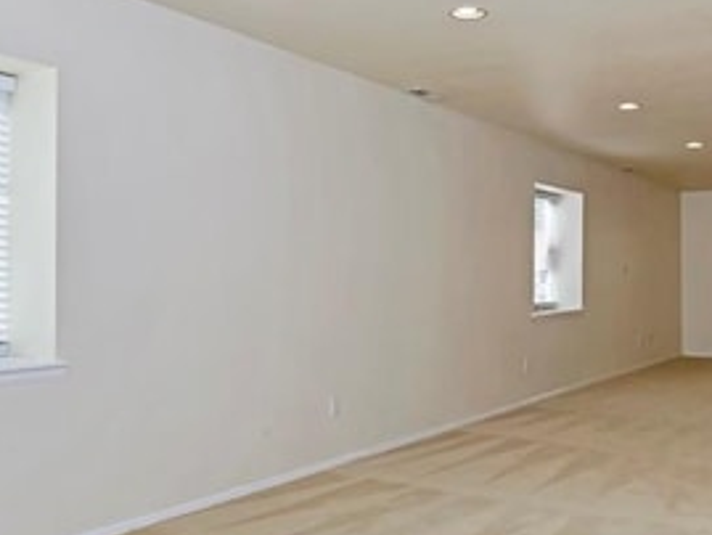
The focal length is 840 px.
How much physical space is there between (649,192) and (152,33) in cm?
812

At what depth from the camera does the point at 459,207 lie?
6.48 m

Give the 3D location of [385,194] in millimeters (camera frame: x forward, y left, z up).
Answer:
(5689, -219, 485)

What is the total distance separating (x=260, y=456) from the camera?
4.75 metres

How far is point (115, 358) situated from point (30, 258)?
1.89 ft

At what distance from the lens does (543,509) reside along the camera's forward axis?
13.7 feet

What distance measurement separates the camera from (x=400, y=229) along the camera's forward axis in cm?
584

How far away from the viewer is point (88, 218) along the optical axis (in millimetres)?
3920

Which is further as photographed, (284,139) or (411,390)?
(411,390)

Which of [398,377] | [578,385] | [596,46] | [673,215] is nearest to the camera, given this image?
[596,46]

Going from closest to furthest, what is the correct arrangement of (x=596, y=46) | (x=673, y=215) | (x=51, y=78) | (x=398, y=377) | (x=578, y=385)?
1. (x=51, y=78)
2. (x=596, y=46)
3. (x=398, y=377)
4. (x=578, y=385)
5. (x=673, y=215)

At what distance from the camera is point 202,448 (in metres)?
4.42

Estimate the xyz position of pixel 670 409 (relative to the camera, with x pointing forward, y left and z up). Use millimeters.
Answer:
(7197, -2839, -1274)

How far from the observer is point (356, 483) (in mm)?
4783

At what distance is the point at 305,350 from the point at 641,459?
7.49 ft

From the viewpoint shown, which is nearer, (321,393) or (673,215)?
(321,393)

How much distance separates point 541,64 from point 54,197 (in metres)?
2.81

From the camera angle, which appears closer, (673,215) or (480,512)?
(480,512)

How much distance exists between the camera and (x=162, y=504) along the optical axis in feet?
13.8

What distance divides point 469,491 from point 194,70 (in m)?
2.64

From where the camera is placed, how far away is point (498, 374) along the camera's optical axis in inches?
278

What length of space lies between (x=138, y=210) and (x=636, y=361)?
7.81 m

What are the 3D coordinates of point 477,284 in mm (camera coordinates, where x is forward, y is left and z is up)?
(6726, -1007, -143)
